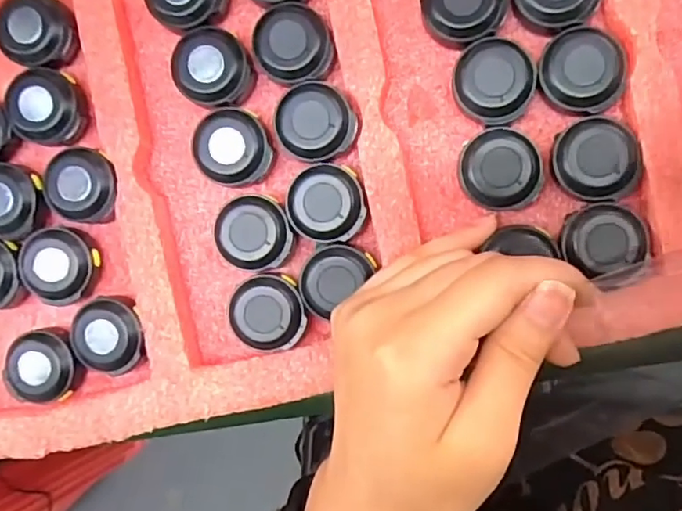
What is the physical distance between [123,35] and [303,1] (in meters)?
0.07

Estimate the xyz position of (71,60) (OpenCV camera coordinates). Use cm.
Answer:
(-10.9, -7.9, 24.4)

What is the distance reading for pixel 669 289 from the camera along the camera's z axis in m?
0.20

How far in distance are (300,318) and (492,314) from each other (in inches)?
3.32

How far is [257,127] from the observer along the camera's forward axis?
223 mm

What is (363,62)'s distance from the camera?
0.700 feet

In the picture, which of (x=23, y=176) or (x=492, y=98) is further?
(x=23, y=176)

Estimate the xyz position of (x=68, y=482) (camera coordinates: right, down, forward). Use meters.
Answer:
(-0.441, 0.369, 0.976)

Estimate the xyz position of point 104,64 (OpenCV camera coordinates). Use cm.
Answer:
(-9.1, -7.4, 23.2)

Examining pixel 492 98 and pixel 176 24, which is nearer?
pixel 492 98

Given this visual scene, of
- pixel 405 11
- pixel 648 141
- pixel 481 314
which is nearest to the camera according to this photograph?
pixel 481 314

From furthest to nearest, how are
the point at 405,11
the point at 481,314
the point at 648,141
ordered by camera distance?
the point at 405,11 → the point at 648,141 → the point at 481,314

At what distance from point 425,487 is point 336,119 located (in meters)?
0.13

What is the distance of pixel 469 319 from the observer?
159mm

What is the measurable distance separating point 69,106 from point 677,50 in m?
0.23

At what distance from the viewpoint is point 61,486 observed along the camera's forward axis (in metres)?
0.96

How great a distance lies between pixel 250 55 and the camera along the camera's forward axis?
224 millimetres

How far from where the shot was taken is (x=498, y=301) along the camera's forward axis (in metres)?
0.16

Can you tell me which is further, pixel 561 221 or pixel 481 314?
pixel 561 221

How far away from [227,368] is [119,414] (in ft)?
0.16

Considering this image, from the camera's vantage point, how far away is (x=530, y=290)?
0.16m

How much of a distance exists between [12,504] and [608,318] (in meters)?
0.95

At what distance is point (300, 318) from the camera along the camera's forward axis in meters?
0.22
